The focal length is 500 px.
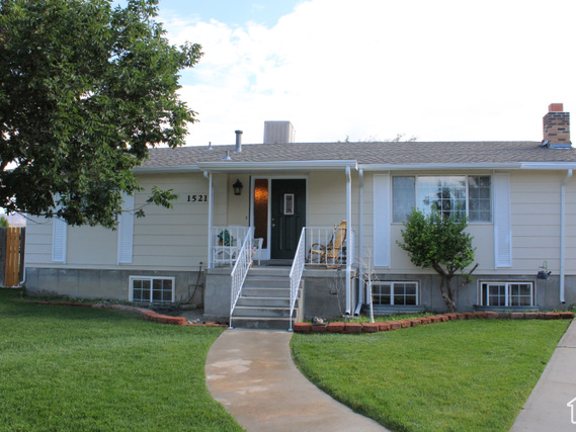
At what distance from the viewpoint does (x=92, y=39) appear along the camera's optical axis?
7.02 m

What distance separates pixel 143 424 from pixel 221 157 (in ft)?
29.0

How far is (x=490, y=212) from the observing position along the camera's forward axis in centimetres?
1075

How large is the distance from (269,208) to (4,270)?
310 inches

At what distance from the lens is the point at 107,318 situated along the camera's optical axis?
29.9ft

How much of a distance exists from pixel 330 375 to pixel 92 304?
6.96 meters

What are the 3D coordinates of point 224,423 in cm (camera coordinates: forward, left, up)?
(417, 53, -174)

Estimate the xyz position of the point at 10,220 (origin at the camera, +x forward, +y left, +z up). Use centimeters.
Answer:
(5478, 3057, -45)

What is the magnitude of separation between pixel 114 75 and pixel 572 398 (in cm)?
718

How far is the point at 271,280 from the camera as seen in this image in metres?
9.58

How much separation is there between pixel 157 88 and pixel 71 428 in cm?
576

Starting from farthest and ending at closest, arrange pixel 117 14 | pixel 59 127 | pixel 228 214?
pixel 228 214, pixel 117 14, pixel 59 127

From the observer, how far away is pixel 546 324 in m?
8.73

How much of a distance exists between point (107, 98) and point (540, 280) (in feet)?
29.9

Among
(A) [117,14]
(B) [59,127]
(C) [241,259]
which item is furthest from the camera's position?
(C) [241,259]

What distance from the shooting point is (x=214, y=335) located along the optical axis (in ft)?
25.9

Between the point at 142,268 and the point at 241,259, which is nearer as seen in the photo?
the point at 241,259

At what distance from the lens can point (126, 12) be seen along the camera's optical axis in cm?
787

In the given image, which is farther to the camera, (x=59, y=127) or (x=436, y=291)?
(x=436, y=291)

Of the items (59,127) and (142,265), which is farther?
(142,265)

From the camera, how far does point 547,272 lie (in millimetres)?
10378

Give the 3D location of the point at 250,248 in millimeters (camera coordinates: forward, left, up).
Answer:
(10321, 775, -670)

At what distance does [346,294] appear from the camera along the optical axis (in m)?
9.51
